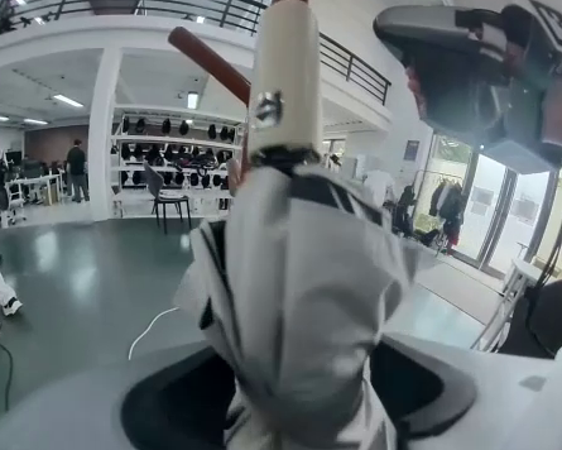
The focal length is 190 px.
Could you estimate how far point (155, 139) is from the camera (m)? 2.648 metres
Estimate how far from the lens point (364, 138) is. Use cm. 471.8 centimetres
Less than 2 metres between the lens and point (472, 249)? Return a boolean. False
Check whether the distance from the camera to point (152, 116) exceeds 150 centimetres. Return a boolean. True
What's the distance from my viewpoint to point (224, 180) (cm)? 345.4 centimetres
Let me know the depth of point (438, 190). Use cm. 316.6 centimetres
